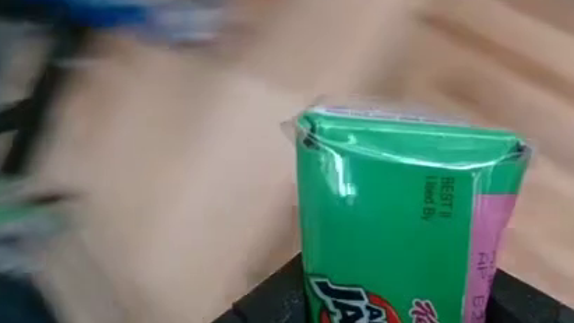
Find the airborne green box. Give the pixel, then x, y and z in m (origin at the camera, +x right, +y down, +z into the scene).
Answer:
[405,259], at (0.019, 0.016, 0.070)

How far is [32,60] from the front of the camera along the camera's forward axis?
750mm

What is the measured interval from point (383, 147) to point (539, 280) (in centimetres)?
31.6

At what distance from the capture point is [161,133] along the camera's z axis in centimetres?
35.4

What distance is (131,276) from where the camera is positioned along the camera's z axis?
35.8cm

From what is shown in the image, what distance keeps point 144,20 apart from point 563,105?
29.4 centimetres

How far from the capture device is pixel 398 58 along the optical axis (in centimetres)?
40.7

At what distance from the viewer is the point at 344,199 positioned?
0.235 feet

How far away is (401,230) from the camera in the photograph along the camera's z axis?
69 mm

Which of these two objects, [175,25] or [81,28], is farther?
[81,28]

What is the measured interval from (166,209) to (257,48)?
0.437 feet

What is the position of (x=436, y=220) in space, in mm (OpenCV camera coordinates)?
(23, 9, 68)

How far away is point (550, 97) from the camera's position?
0.327m

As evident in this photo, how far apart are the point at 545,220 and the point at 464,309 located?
30.0cm

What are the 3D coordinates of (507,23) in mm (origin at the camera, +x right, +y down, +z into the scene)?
(178, -112, 353)

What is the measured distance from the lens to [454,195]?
0.067 m

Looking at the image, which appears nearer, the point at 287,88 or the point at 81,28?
the point at 287,88

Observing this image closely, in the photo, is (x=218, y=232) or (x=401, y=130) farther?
(x=218, y=232)
